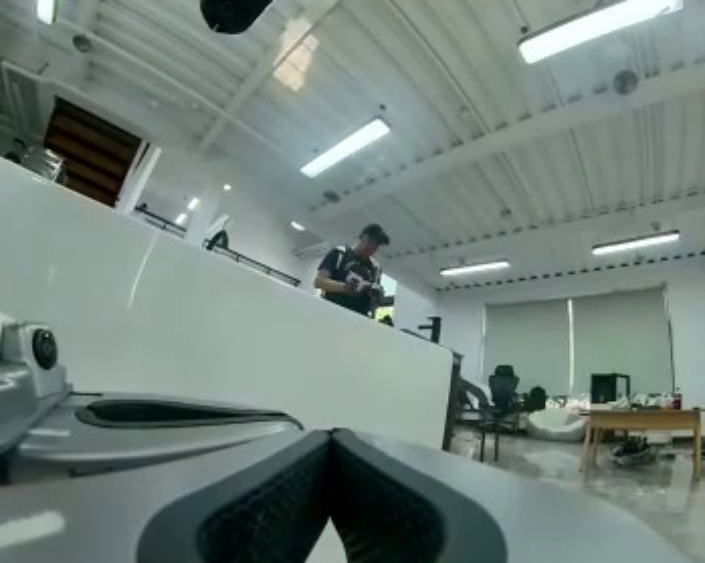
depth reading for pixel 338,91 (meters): 2.68
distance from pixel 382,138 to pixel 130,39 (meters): 2.92
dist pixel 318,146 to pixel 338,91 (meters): 0.82
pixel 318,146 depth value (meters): 3.42
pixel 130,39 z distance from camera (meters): 2.24
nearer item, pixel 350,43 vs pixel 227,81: pixel 350,43
